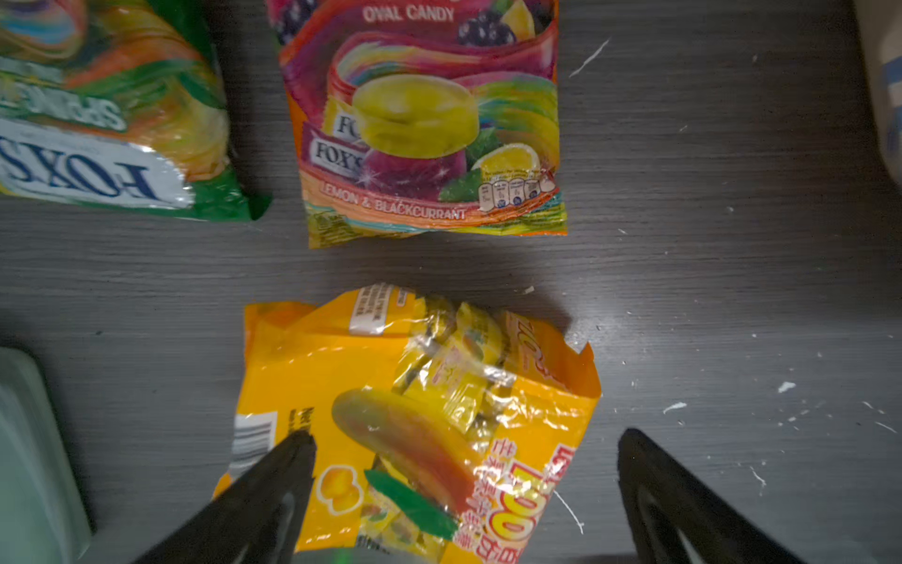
<question>Camera frame question: should the TCP go up or down to point at the green packet at [114, 120]? Answer in a sentence.</question>
<answer>Per the wrist feed, pointing the jaws at the green packet at [114, 120] needs a move up.</answer>
